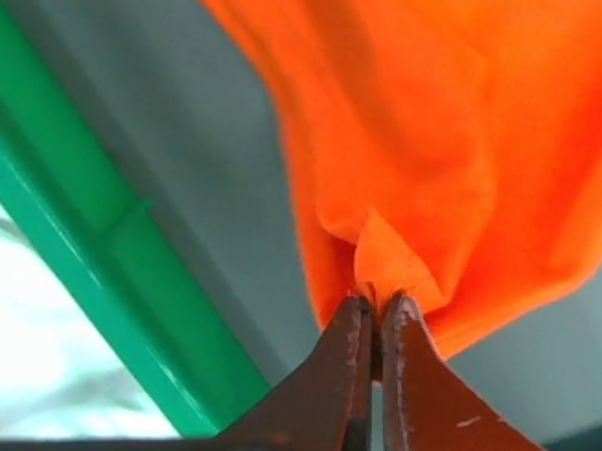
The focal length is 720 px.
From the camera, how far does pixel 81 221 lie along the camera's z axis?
194 millimetres

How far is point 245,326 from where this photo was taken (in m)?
0.262

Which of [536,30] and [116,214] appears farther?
[116,214]

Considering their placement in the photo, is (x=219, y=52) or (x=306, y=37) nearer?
(x=306, y=37)

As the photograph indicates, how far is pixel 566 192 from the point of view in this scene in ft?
0.652

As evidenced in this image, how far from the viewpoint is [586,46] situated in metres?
0.195

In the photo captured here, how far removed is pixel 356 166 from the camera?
198 millimetres

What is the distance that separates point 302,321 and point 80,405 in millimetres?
78

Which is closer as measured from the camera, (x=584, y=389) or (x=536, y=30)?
(x=536, y=30)

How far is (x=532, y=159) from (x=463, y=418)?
0.438 feet

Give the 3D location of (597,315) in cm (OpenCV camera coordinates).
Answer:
(10.3, 3.1, 24.0)

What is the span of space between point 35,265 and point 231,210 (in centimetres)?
6.4

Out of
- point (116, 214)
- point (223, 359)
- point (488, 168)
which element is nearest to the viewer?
point (488, 168)

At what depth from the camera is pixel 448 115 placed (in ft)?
0.635

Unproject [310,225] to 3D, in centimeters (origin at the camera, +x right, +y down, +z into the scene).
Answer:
(0.3, 0.0, 19.5)

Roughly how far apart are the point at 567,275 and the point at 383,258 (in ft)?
0.236

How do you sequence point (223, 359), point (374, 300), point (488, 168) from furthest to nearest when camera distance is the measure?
point (223, 359) → point (488, 168) → point (374, 300)

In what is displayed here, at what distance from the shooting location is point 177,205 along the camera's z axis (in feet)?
0.809

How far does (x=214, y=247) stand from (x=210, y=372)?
0.146 feet

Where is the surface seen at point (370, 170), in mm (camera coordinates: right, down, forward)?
(20, -15, 197)

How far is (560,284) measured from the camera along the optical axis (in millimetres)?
198

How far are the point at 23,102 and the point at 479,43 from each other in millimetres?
128

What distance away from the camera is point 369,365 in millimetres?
107
